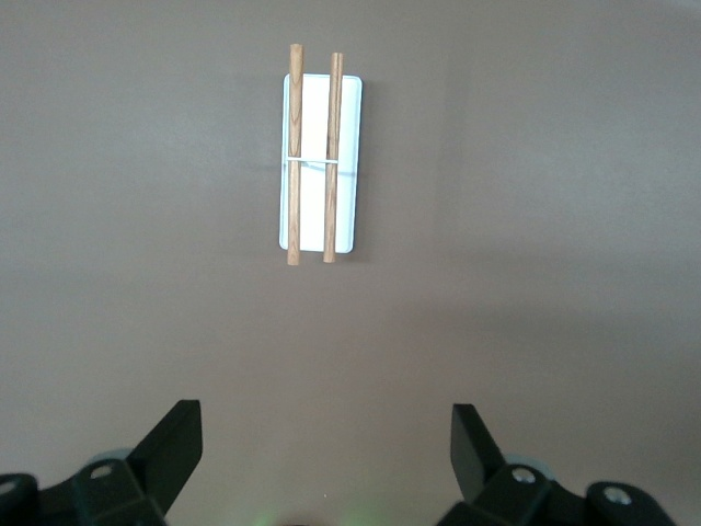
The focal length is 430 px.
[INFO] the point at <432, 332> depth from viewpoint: 63.3cm
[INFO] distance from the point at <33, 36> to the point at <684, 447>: 112.4cm
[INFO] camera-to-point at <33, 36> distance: 58.1cm
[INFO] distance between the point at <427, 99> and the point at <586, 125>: 22.1cm
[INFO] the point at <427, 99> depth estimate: 57.9cm
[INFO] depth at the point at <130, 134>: 59.9cm
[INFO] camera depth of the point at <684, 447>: 65.2cm
